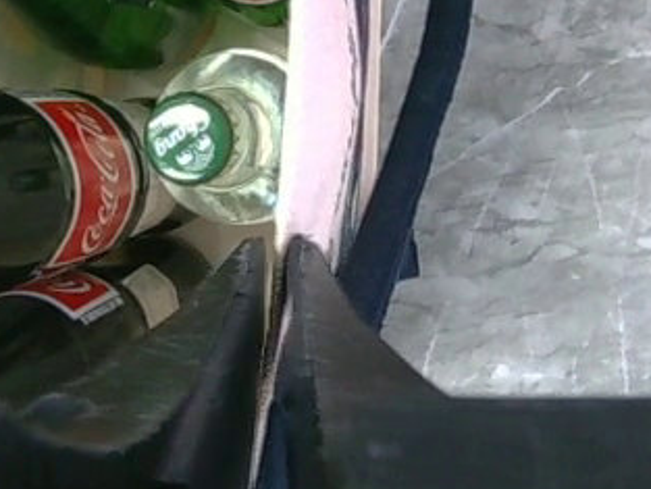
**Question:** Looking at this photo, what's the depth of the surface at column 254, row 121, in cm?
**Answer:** 24.6

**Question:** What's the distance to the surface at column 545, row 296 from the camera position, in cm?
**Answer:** 39.2

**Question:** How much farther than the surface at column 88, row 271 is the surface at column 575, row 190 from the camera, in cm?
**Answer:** 7.2

